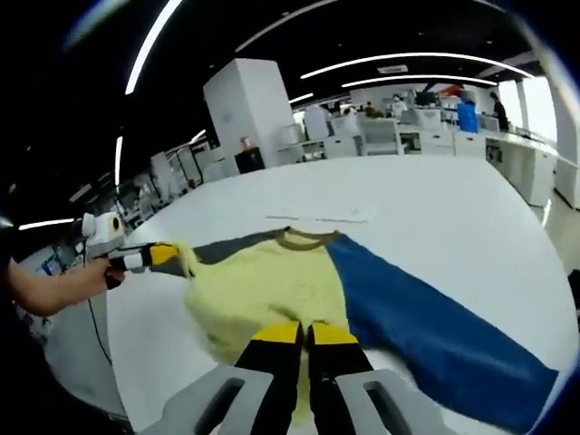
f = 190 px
For this photo, is the surface at (261, 90) or the brown collar at pixel (304, 237) closer to the camera?
Answer:
the brown collar at pixel (304, 237)
The surface at (219, 281) vs the thin pale strip at pixel (346, 220), which is nearer the lens?
Answer:
the surface at (219, 281)
Quick one: the blue sleeve at pixel (426, 317) nearer the lens than the surface at (267, 279)?
Answer:
yes
In terms of distance to the camera, which is greater: the surface at (198, 247) or the surface at (251, 97)?
Answer:
the surface at (251, 97)
Which sits closer to the camera, the surface at (280, 234) or the surface at (269, 143), in this frame?
Answer:
the surface at (280, 234)
How far is it from the surface at (269, 143) over to the thin pale strip at pixel (346, 220)? Roughly is fine.
Answer:
roughly 2.70m
